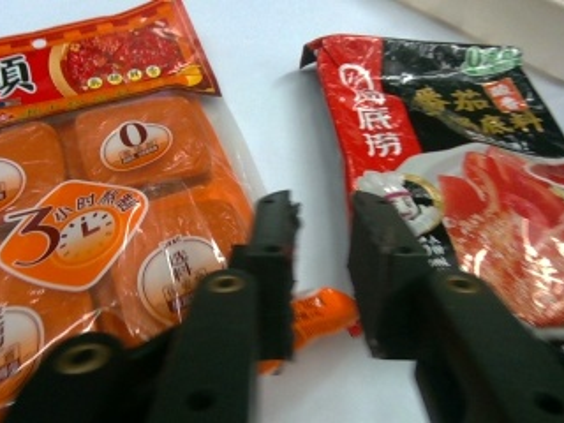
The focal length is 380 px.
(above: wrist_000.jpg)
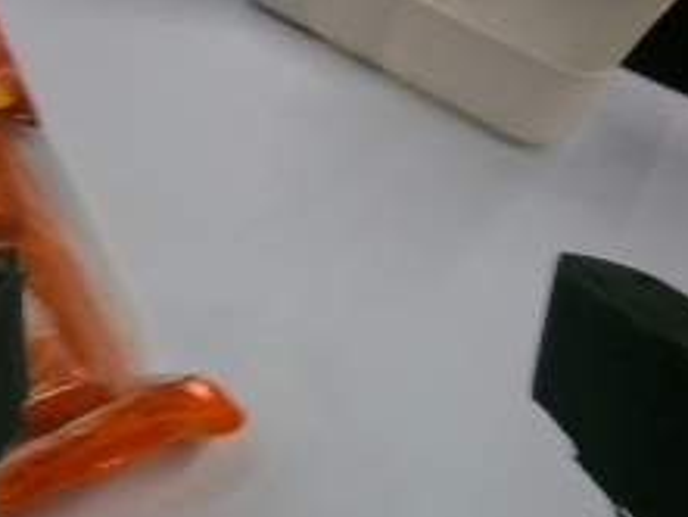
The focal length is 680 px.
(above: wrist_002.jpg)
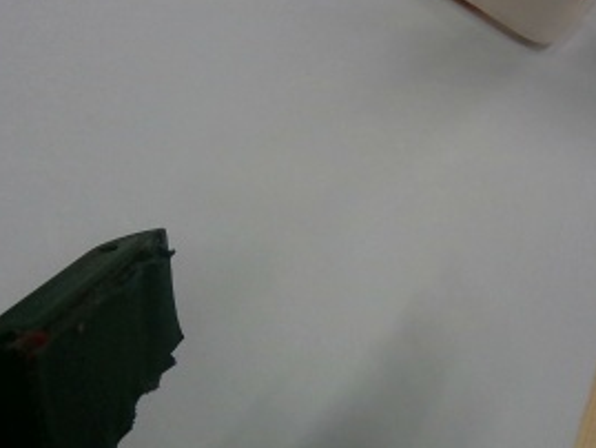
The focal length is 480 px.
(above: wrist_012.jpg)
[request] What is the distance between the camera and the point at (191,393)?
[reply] 13.2 centimeters
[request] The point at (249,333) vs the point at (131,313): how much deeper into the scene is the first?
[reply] 7.0 centimeters
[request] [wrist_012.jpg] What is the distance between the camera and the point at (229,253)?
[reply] 16.3 centimeters
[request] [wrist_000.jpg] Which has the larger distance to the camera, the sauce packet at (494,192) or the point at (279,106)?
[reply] the point at (279,106)
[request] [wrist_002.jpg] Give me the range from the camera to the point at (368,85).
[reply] 40.2 centimeters
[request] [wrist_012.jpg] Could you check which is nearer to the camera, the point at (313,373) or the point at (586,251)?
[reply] the point at (313,373)
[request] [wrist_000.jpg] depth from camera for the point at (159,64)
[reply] 23.9 centimeters
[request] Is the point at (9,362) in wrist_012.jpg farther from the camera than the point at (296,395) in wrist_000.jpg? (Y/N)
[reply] N
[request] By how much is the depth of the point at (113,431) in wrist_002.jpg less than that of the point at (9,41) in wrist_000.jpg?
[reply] 6.8 centimeters
